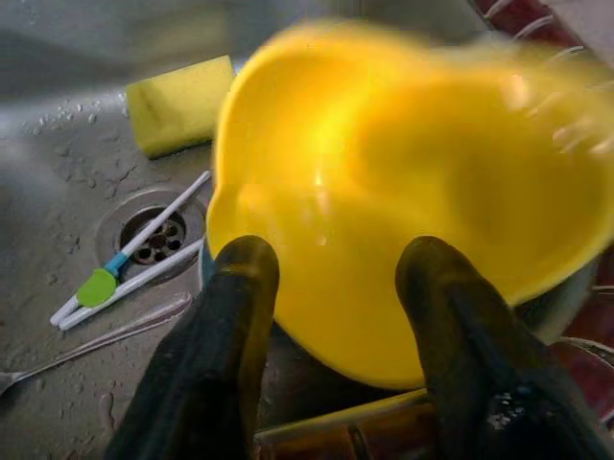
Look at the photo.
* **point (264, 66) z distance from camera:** 12.6 cm
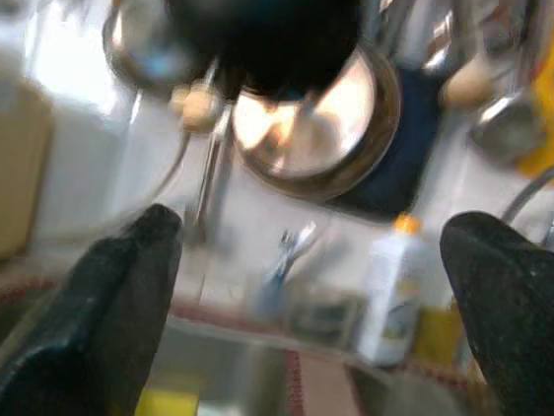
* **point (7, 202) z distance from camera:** 57.0 cm
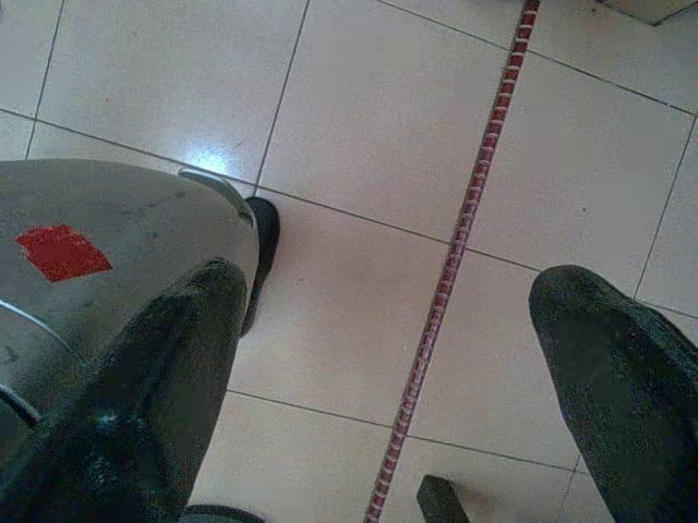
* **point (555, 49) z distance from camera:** 60.3 cm
